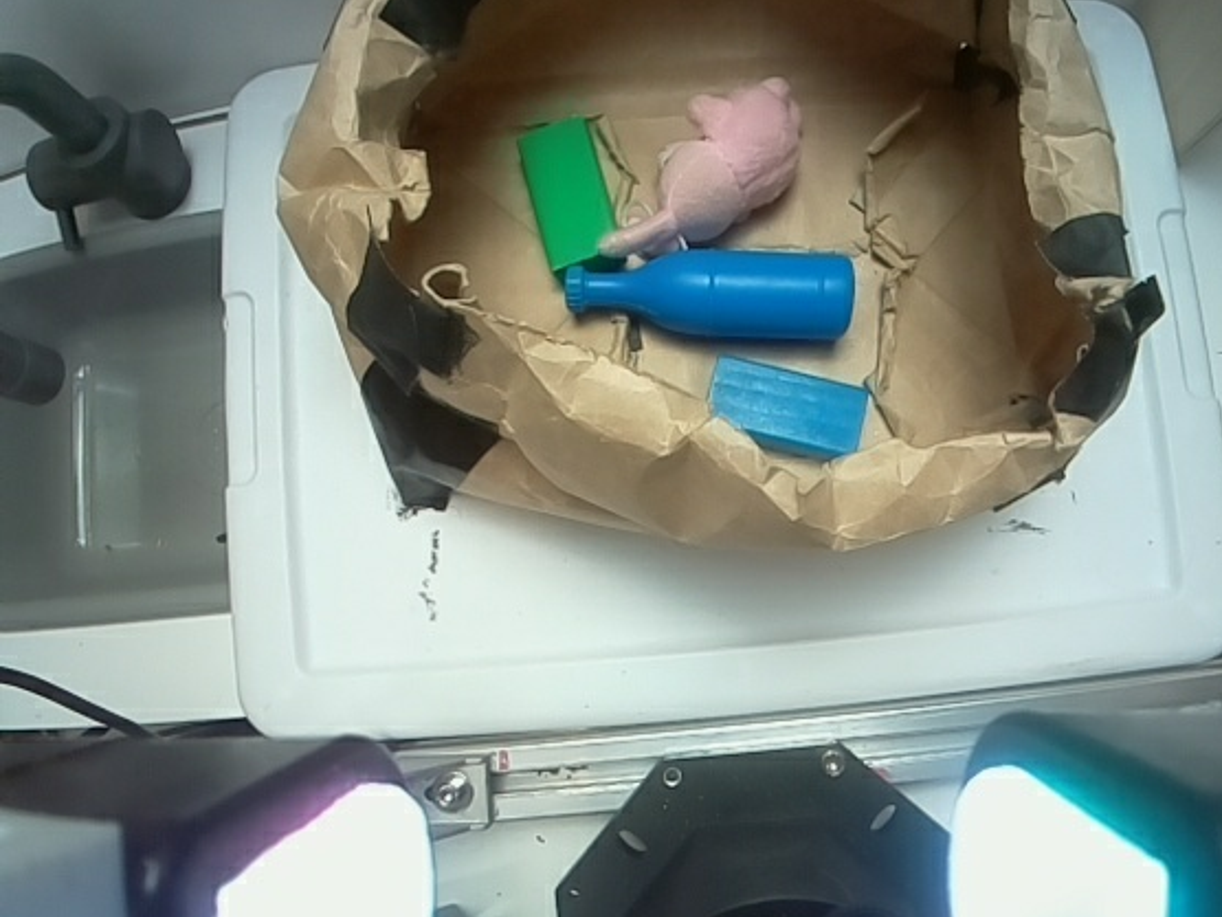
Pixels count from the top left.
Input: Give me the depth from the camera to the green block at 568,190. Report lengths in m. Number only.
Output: 0.30
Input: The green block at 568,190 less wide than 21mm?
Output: no
